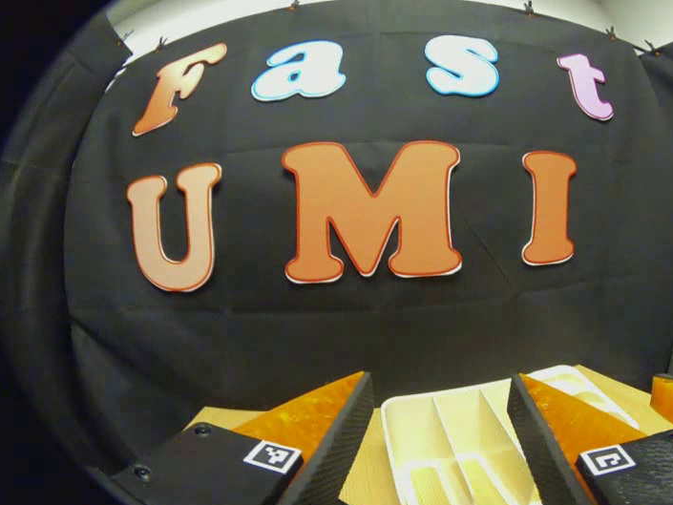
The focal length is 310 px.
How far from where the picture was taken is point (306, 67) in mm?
634

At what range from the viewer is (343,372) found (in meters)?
0.663

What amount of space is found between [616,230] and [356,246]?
69.2cm

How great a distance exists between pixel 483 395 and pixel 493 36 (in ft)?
3.334

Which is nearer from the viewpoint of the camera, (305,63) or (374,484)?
(374,484)

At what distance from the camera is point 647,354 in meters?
0.545

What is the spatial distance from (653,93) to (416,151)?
43.29 inches

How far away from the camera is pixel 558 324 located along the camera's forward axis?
0.581m

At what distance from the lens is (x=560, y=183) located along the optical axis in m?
0.568

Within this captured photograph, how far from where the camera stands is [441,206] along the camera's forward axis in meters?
0.591

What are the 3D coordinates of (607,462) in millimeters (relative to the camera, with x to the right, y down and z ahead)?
(57, 60, 34)

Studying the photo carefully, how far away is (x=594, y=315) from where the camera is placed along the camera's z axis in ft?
1.865

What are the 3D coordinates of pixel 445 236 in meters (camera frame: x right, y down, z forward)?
(0.220, -0.038, 0.592)

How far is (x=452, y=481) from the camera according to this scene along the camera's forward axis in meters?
0.343

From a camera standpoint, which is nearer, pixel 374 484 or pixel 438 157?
pixel 374 484

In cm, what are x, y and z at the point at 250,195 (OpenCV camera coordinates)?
(-19.4, -13.7, 64.4)

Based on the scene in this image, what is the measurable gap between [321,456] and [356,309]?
0.570 metres

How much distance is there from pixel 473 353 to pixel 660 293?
0.690 metres

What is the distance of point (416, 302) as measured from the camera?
2.024ft

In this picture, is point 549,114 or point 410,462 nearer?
point 410,462

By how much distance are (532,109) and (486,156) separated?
0.226 metres
